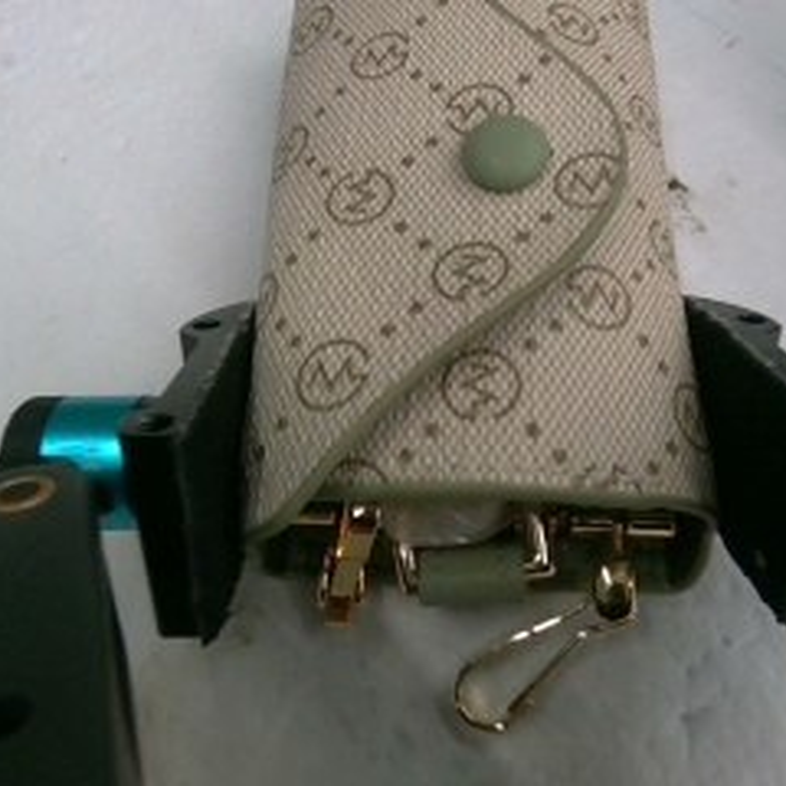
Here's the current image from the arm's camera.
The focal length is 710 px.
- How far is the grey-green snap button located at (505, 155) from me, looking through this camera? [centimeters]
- 8.0 cm.
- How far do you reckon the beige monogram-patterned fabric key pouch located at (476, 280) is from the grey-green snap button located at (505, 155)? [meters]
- 0.016 m.
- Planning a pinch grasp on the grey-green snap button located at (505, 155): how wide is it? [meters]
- 0.010 m.
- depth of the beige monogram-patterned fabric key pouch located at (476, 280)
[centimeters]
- 7.5 cm.
